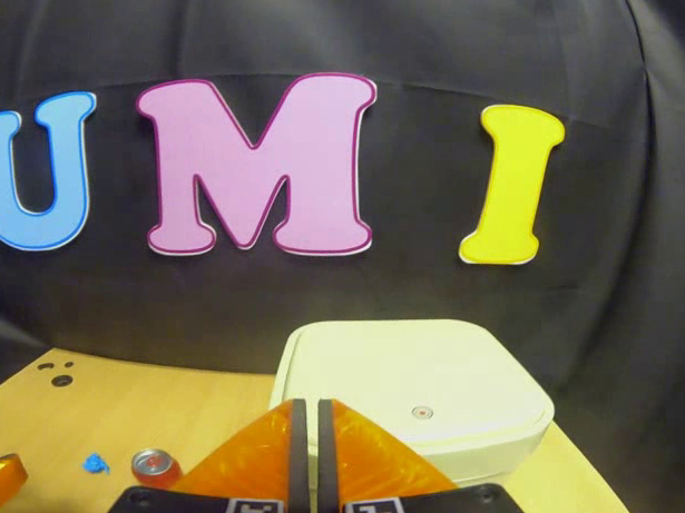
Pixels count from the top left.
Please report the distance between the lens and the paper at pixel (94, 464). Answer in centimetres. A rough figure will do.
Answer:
37 centimetres
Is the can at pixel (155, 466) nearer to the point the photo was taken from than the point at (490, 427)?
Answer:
No
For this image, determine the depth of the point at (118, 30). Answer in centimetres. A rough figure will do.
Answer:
37 centimetres
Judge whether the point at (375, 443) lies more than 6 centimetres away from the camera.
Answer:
Yes
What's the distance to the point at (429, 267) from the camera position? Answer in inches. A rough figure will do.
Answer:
23 inches
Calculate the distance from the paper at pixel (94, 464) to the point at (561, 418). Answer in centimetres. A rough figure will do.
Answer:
100 centimetres
